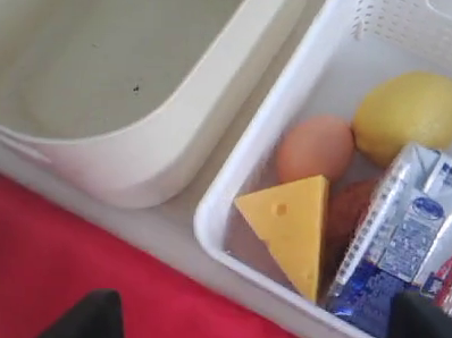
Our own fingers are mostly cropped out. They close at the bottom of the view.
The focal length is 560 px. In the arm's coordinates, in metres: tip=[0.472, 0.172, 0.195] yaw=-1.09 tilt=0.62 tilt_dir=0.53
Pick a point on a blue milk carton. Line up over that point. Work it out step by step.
Blue milk carton: pixel (409, 237)
Where the gripper would land: (262, 329)
Offset right in the image: about 0.073 m
Offset up in the image: about 0.044 m
Image right, in the arm's axes = (cos(yaw), sin(yaw)) = (cos(-1.09), sin(-1.09)) = (0.462, -0.887)
Image up, in the arm's axes = (-sin(yaw), cos(yaw)) = (0.887, 0.462)
Move = offset right * image right + offset up * image up = 0.073 * (0.462, -0.887) + 0.044 * (0.887, 0.462) = (0.073, -0.044) m
Goal = tip + move = (0.472, 0.172) + (0.073, -0.044) = (0.545, 0.128) m
Length of the move = sqrt(0.073^2 + (-0.044)^2) = 0.085 m
Lined up already (within 0.02 m)? 0.085 >= 0.02, so no
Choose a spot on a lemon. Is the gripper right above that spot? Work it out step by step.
Lemon: pixel (409, 116)
Where the gripper would land: (262, 329)
Offset right in the image: about 0.082 m
Offset up in the image: about 0.116 m
Image right, in the arm's axes = (cos(yaw), sin(yaw)) = (cos(-1.09), sin(-1.09)) = (0.462, -0.887)
Image up, in the arm's axes = (-sin(yaw), cos(yaw)) = (0.887, 0.462)
Move = offset right * image right + offset up * image up = 0.082 * (0.462, -0.887) + 0.116 * (0.887, 0.462) = (0.141, -0.019) m
Goal = tip + move = (0.472, 0.172) + (0.141, -0.019) = (0.613, 0.153) m
Length of the move = sqrt(0.141^2 + (-0.019)^2) = 0.142 m
Lined up (within 0.02 m)? 0.142 >= 0.02, so no
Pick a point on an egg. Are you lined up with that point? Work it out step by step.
Egg: pixel (315, 146)
Where the gripper would land: (262, 329)
Offset right in the image: about 0.030 m
Offset up in the image: about 0.104 m
Image right, in the arm's axes = (cos(yaw), sin(yaw)) = (cos(-1.09), sin(-1.09)) = (0.462, -0.887)
Image up, in the arm's axes = (-sin(yaw), cos(yaw)) = (0.887, 0.462)
Move = offset right * image right + offset up * image up = 0.030 * (0.462, -0.887) + 0.104 * (0.887, 0.462) = (0.106, 0.021) m
Goal = tip + move = (0.472, 0.172) + (0.106, 0.021) = (0.578, 0.193) m
Length of the move = sqrt(0.106^2 + 0.021^2) = 0.108 m
Lined up (within 0.02 m)? 0.108 >= 0.02, so no
